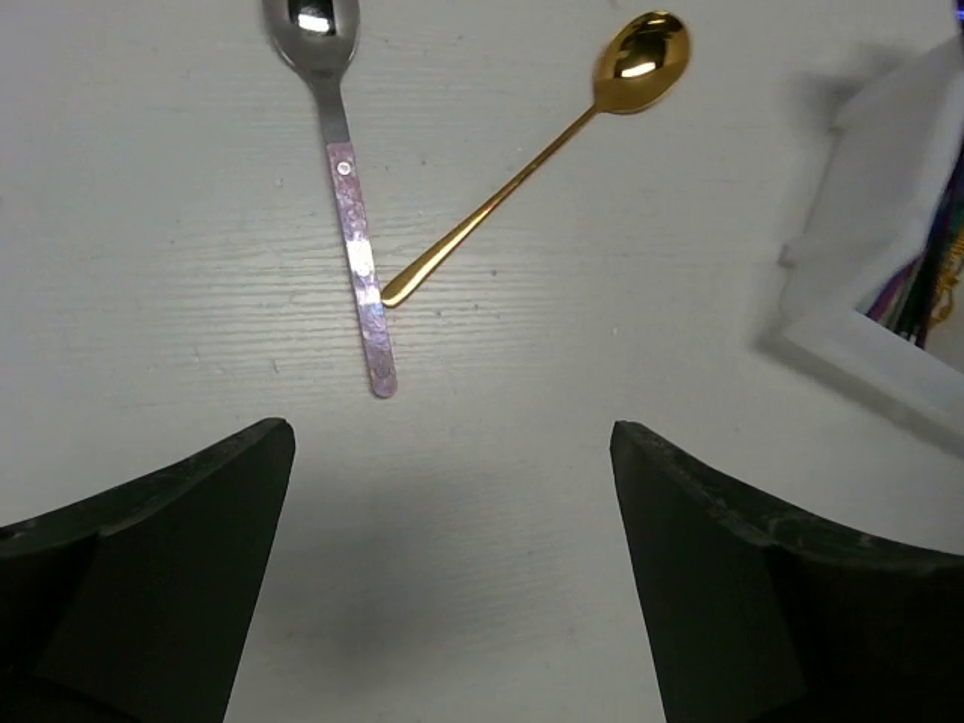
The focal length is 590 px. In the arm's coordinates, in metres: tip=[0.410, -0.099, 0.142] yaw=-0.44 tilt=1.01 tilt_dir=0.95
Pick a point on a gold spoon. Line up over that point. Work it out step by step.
Gold spoon: at (643, 61)
Going straight down, the gripper lands at: (383, 428)
Offset right in the picture ≈ 0.121 m
Offset up in the picture ≈ 0.182 m
Picture right, in the arm's axes = (cos(yaw), sin(yaw)) = (cos(-0.44), sin(-0.44)) = (0.905, -0.426)
Picture up, in the arm's axes = (-sin(yaw), cos(yaw)) = (0.426, 0.905)
Move = offset right × picture right + offset up × picture up = 0.121 × (0.905, -0.426) + 0.182 × (0.426, 0.905) = (0.187, 0.113) m
Goal = tip + move = (0.410, -0.099) + (0.187, 0.113) = (0.597, 0.014) m
Length of the move = √(0.187² + 0.113²) = 0.218 m
Lined up to begin with (within 0.02 m)? 0.218 ≥ 0.02, so no
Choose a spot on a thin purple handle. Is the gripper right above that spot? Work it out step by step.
Thin purple handle: at (377, 342)
Going straight down, the gripper lands at: (383, 428)
Offset right in the picture ≈ -0.004 m
Offset up in the picture ≈ 0.038 m
Picture right, in the arm's axes = (cos(yaw), sin(yaw)) = (cos(-0.44), sin(-0.44)) = (0.905, -0.426)
Picture up, in the arm's axes = (-sin(yaw), cos(yaw)) = (0.426, 0.905)
Move = offset right × picture right + offset up × picture up = -0.004 × (0.905, -0.426) + 0.038 × (0.426, 0.905) = (0.013, 0.036) m
Goal = tip + move = (0.410, -0.099) + (0.013, 0.036) = (0.423, -0.063) m
Length of the move = √(0.013² + 0.036²) = 0.038 m
Lined up (within 0.02 m)? 0.038 ≥ 0.02, so no
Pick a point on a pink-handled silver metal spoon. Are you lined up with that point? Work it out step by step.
Pink-handled silver metal spoon: at (317, 30)
Going straight down, the gripper lands at: (383, 428)
Offset right in the picture ≈ -0.036 m
Offset up in the picture ≈ 0.170 m
Picture right, in the arm's axes = (cos(yaw), sin(yaw)) = (cos(-0.44), sin(-0.44)) = (0.905, -0.426)
Picture up, in the arm's axes = (-sin(yaw), cos(yaw)) = (0.426, 0.905)
Move = offset right × picture right + offset up × picture up = -0.036 × (0.905, -0.426) + 0.170 × (0.426, 0.905) = (0.040, 0.169) m
Goal = tip + move = (0.410, -0.099) + (0.040, 0.169) = (0.450, 0.070) m
Length of the move = √(0.040² + 0.169²) = 0.174 m
Lined up (within 0.02 m)? 0.174 ≥ 0.02, so no
